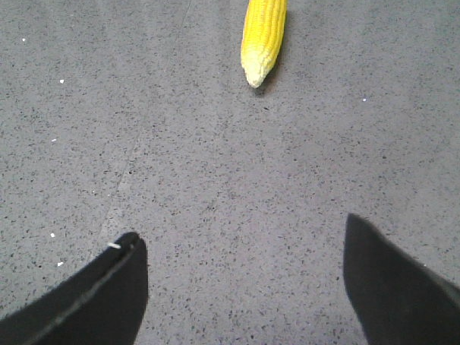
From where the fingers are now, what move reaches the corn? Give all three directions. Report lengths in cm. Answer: 2.0 cm right, 5.4 cm up, 33.8 cm forward
